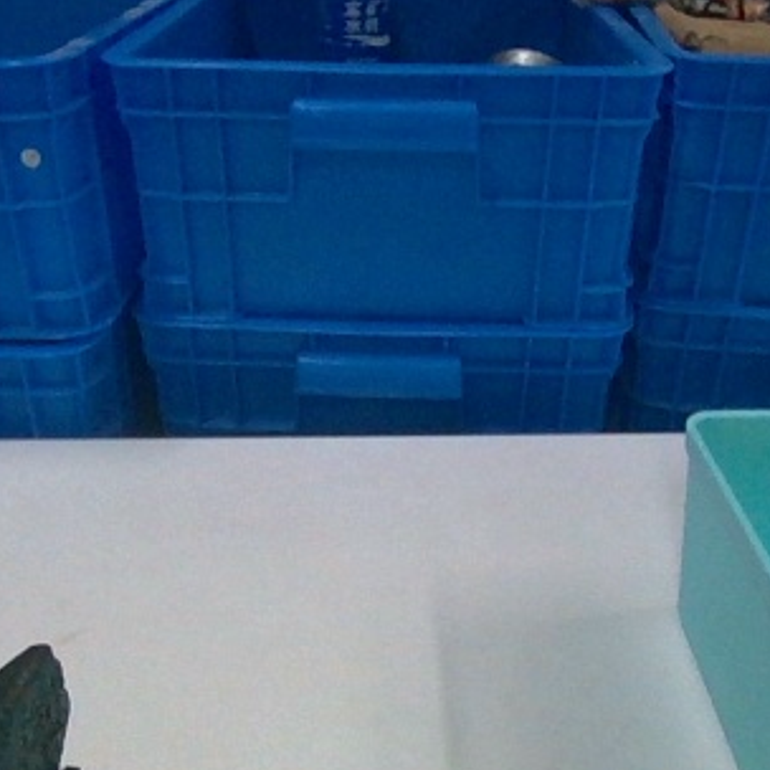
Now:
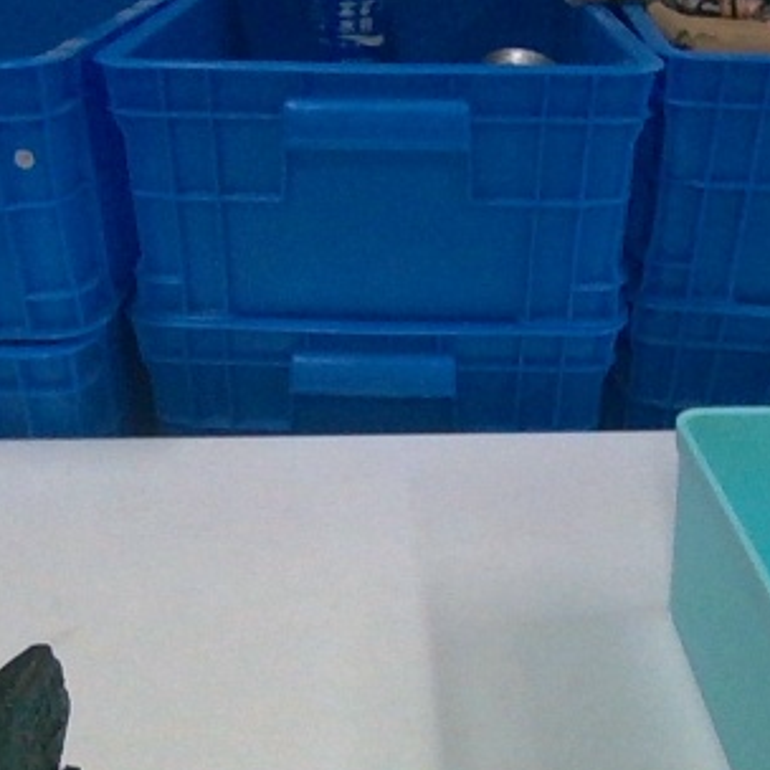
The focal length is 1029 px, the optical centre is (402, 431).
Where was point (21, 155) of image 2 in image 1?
[28, 154]
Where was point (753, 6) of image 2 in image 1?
[760, 8]
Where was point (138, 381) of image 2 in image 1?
[143, 381]
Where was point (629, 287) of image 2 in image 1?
[636, 289]
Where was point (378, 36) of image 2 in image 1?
[384, 37]
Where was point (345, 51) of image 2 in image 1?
[351, 52]
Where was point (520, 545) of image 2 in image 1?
[527, 548]
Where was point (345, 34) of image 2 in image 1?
[351, 34]
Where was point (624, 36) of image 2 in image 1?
[632, 38]
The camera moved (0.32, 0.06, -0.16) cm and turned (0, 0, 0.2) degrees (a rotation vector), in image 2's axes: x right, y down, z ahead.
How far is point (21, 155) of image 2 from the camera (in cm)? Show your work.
In image 1: (28, 154)
Lens distortion: small
Corrected for the turn = (28, 154) rotated by (0, 0, -0.2) degrees = (27, 155)
Disparity in x = 27 − 21 = 6 px, too small to triangulate
Depth ≈ 53.8 cm
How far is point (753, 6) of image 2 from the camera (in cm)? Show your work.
In image 1: (760, 8)
Lens distortion: small
Corrected for the turn = (760, 8) rotated by (0, 0, -0.2) degrees = (759, 7)
Disparity in x = 759 − 753 = 6 px, too small to triangulate
Depth ≈ 74.2 cm
